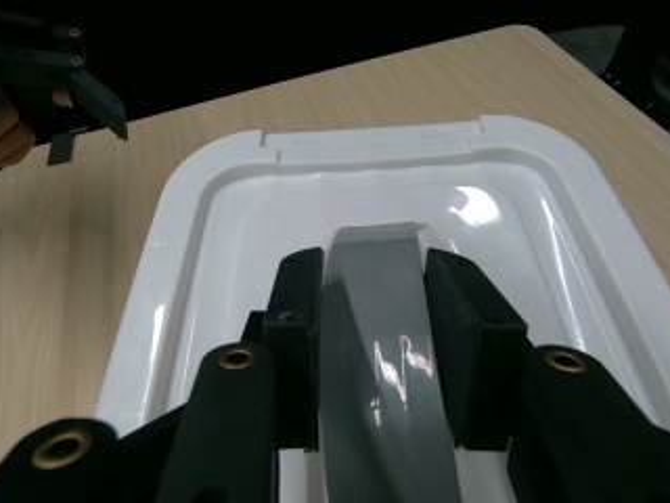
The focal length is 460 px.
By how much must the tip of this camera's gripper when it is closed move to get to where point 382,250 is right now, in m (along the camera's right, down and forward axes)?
(0.003, -0.009, -0.010)

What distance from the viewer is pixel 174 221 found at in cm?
16.7

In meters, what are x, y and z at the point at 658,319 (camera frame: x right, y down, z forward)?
(0.087, 0.018, 0.123)

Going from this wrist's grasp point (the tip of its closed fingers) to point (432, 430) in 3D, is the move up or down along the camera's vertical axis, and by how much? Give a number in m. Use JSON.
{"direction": "down", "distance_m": 0.022}

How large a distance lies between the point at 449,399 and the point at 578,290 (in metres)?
0.090

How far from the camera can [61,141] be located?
1.450 ft

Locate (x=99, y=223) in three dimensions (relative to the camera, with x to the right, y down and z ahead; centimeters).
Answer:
(-19.6, -2.4, 37.4)

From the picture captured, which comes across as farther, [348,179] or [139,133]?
[139,133]

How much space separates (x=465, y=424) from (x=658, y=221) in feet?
1.118

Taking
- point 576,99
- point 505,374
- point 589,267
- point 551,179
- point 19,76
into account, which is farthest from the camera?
point 576,99

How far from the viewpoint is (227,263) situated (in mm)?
158

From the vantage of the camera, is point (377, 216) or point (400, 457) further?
point (377, 216)

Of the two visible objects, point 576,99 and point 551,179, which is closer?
point 551,179

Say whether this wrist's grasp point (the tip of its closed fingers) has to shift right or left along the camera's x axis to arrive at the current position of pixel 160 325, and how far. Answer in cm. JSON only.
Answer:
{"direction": "left", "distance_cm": 5.8}

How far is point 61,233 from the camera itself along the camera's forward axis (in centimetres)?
37.0

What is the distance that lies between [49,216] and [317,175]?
1.012ft

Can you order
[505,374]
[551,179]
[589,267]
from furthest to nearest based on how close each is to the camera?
1. [551,179]
2. [589,267]
3. [505,374]

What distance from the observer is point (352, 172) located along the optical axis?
18.5 centimetres

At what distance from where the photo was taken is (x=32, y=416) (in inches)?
10.96

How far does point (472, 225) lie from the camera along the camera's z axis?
171 mm

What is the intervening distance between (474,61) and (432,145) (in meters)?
0.347

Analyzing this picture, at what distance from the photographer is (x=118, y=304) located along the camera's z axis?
324 millimetres

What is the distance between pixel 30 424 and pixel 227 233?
21.5cm

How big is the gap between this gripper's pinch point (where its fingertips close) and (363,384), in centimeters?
3.4

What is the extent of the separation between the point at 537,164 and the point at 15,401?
32.9 centimetres

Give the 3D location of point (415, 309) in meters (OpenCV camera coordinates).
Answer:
(0.016, 0.011, 0.090)

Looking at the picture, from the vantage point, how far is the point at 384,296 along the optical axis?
92mm
